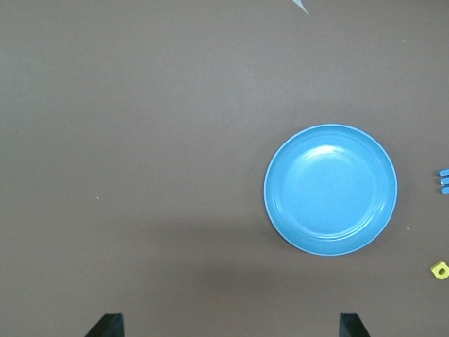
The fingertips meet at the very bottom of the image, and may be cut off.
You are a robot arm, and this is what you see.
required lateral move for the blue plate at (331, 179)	right
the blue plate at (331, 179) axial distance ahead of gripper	39.8 centimeters
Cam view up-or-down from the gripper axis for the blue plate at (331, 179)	up
